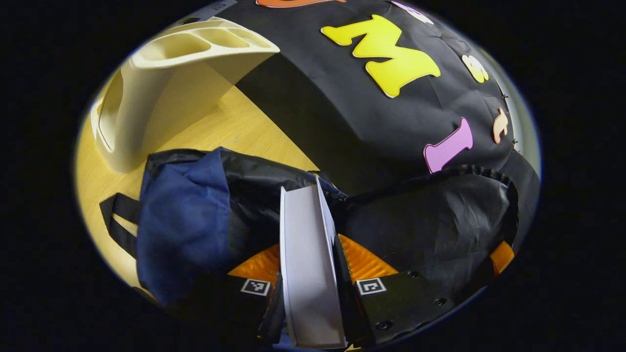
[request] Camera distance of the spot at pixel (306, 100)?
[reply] 36.6 cm
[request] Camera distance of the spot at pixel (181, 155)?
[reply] 12.0 cm
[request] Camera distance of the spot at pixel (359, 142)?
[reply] 43.8 cm
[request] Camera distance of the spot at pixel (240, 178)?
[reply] 15.3 cm
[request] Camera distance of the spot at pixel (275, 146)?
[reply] 37.4 cm
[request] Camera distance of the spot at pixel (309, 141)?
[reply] 45.7 cm
